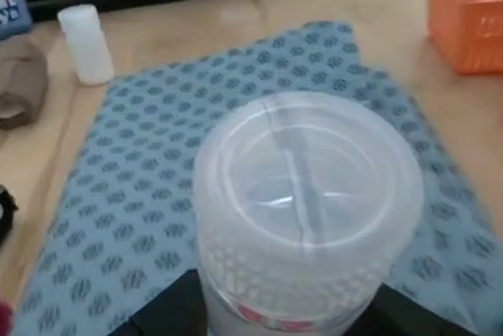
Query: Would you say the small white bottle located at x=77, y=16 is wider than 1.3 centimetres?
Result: Yes.
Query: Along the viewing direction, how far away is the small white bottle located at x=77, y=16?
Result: 33.0 centimetres.
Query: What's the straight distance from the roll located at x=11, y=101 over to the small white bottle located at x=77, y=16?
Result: 8.6 centimetres.
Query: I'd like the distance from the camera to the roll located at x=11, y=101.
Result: 30.9 centimetres.
